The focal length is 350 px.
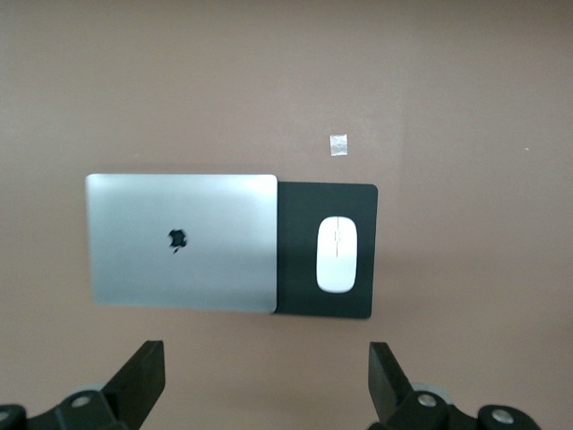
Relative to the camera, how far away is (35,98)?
1.804ft

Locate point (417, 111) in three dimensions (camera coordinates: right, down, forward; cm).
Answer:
(18.4, -15.4, 49.4)

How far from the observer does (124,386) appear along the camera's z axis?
0.379 feet

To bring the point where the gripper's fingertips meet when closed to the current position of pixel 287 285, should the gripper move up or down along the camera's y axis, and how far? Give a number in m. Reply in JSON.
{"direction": "down", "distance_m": 0.040}

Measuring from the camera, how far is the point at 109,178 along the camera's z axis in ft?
1.770

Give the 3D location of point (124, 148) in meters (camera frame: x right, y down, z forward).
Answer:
(-0.258, -0.111, 0.543)

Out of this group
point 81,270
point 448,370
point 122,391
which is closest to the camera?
point 122,391

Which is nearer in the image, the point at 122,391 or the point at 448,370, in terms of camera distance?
the point at 122,391

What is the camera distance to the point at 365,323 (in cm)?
53.1

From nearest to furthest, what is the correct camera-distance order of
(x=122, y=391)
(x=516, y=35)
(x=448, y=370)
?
(x=122, y=391)
(x=516, y=35)
(x=448, y=370)

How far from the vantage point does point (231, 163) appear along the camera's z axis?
1.734ft

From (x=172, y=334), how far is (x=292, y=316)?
20.1cm

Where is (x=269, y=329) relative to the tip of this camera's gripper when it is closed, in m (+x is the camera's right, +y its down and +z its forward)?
(-0.020, 0.112, 0.383)

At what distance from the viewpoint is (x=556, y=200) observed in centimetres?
48.7

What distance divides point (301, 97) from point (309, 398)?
46.7 centimetres

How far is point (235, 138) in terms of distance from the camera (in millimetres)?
524

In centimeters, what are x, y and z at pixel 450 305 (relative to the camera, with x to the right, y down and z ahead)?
(24.1, 13.0, 51.6)

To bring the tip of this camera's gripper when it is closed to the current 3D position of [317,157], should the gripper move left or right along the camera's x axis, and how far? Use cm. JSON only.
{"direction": "right", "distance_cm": 5.2}

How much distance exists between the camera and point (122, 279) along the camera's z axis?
55.6 centimetres

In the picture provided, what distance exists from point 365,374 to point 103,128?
1.849ft

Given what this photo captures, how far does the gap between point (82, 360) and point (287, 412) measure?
35.8 centimetres

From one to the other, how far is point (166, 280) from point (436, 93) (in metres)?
0.492

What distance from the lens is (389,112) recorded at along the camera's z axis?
0.498 m

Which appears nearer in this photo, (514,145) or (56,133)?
(514,145)

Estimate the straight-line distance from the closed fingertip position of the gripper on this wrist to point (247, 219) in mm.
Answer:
369

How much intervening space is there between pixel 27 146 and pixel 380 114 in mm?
561

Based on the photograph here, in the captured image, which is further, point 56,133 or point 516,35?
point 56,133
